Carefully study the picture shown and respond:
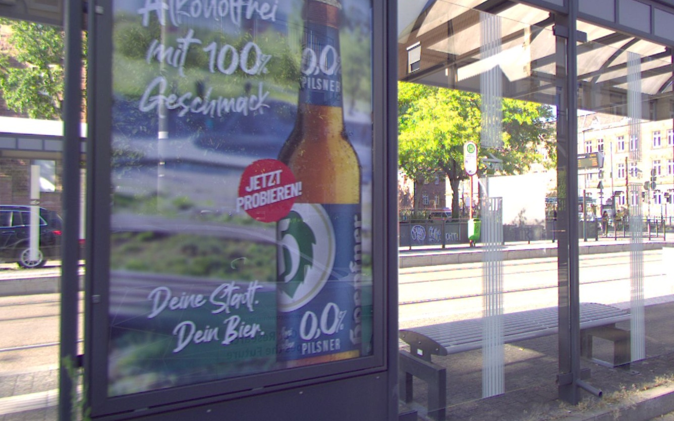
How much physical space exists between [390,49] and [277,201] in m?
0.90

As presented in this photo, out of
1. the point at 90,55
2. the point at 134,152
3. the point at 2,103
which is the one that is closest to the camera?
the point at 90,55

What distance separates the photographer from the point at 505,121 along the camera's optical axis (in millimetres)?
32477

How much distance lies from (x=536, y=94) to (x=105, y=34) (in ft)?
15.9

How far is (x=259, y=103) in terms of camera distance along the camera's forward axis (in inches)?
85.6

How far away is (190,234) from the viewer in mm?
2040

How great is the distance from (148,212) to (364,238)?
3.18 ft

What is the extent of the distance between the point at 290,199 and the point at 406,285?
24.7ft

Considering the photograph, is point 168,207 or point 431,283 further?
point 431,283

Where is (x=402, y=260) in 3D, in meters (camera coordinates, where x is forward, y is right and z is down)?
(13.50, 1.78, 1.31)

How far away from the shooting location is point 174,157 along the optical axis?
202 cm

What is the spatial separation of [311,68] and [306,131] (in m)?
0.28

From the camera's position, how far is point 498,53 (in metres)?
2.75

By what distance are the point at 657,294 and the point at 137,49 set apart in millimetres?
7004

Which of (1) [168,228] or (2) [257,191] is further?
(2) [257,191]

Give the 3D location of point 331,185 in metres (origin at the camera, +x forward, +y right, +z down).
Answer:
(2.34, -0.03, -0.11)

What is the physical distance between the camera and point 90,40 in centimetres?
184

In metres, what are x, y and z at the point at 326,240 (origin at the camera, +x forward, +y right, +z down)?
(2.31, -0.05, 0.13)

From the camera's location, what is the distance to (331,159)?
235 centimetres

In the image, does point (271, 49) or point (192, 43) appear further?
point (271, 49)

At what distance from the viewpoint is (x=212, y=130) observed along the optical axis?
2.09 m

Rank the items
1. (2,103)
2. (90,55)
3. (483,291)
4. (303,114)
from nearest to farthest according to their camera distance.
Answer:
(90,55), (303,114), (483,291), (2,103)

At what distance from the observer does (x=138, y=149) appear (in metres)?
1.97
